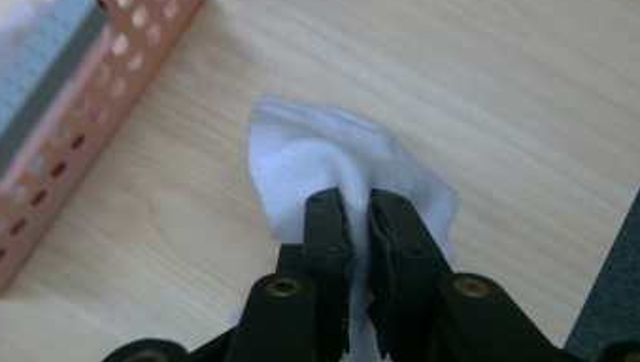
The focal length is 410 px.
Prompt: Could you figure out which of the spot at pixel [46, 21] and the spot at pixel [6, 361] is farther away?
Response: spot at pixel [6, 361]

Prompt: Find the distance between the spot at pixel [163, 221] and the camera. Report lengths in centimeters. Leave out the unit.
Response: 20

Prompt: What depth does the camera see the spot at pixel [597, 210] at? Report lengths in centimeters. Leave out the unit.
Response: 21

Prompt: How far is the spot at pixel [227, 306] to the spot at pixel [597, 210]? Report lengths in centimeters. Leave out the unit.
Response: 19

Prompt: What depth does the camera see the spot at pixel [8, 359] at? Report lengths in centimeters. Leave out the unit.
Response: 19

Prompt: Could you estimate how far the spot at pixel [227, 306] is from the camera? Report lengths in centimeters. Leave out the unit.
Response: 20

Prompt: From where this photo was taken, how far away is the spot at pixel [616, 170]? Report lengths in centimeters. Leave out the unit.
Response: 21

